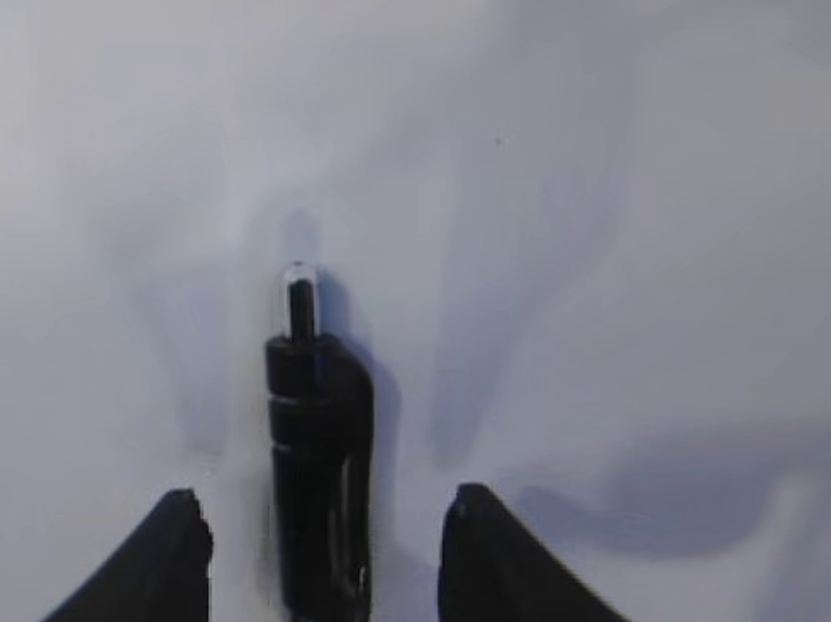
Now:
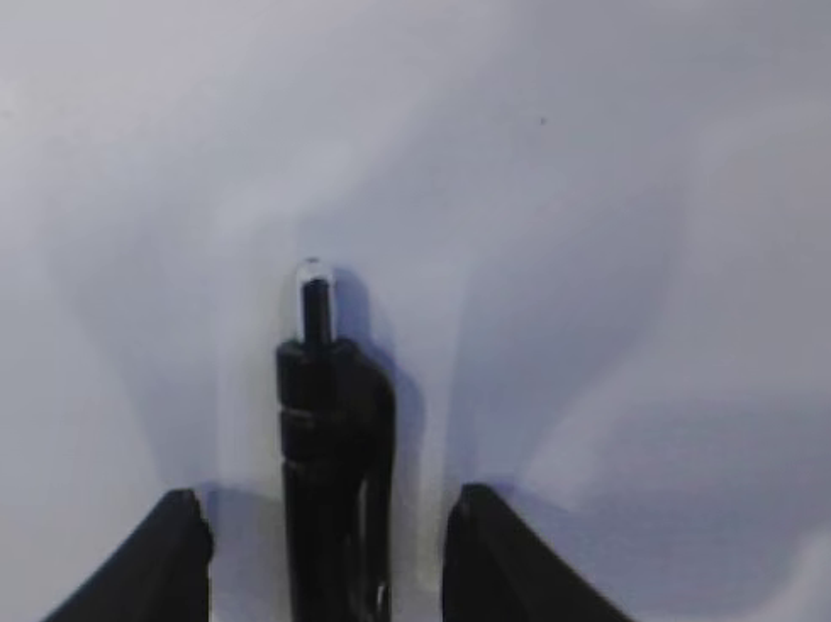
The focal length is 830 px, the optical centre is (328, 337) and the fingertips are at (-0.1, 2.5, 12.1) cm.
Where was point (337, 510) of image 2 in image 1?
[322, 490]
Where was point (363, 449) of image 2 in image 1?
[345, 434]
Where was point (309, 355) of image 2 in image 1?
[295, 348]
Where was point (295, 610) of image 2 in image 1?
[285, 584]
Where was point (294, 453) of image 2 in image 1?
[282, 437]
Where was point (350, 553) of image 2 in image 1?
[334, 528]
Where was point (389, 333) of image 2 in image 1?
[367, 328]
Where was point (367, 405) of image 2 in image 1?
[348, 394]
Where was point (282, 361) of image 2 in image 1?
[271, 354]
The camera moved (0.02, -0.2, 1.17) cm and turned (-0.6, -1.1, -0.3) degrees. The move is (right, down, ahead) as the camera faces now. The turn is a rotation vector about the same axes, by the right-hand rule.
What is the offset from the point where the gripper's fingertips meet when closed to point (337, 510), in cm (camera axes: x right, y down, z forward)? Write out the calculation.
Same point in image 1: (322, 490)
Lens distortion: small
Corrected for the turn = (322, 490) rotated by (0.6, 1.1, 0.3) degrees = (337, 481)
Disparity in y = 481 - 510 = -29 px
Pixels from centre = 481 - 337 = 144 px
Depth = (focal length · move down - pixels from centre · move ahead) / disparity = (830 · (-0.2) - 144 · 1.17) / (-29) = (-166 - 168.48) / (-29) = -334.48 / (-29) = 11.5 cm
Right of the camera = (x - centre x) · depth / focal length = (337 - 328) · 11.5 / 830 = 0.1 cm
Down from the camera = (y - centre y) · depth / focal length = (510 - 337) · 11.5 / 830 = 2.4 cm
Offset = (right, down, depth) - fingertips = (0.1, 2.4, 11.5) - (-0.1, 2.5, 12.1) = (0.2, -0.1, -0.6) cm
Between the fingers? yes
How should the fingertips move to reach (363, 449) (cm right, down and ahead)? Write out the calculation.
Same point in image 1: (345, 434)
Lens distortion: small
Corrected for the turn = (345, 434) rotated by (0.6, 1.1, 0.3) degrees = (360, 425)
Disparity in y = 425 - 449 = -24 px
Pixels from centre = 425 - 337 = 88 px
Depth = (focal length · move down - pixels from centre · move ahead) / disparity = (830 · (-0.2) - 88 · 1.17) / (-24) = (-166 - 102.96) / (-24) = -268.96 / (-24) = 11.2 cm
Right of the camera = (x - centre x) · depth / focal length = (363 - 328) · 11.2 / 830 = 0.5 cm
Down from the camera = (y - centre y) · depth / focal length = (449 - 337) · 11.2 / 830 = 1.5 cm
Offset = (right, down, depth) - fingertips = (0.5, 1.5, 11.2) - (-0.1, 2.5, 12.1) = (0.6, -1.0, -0.9) cm
Between the fingers? maybe
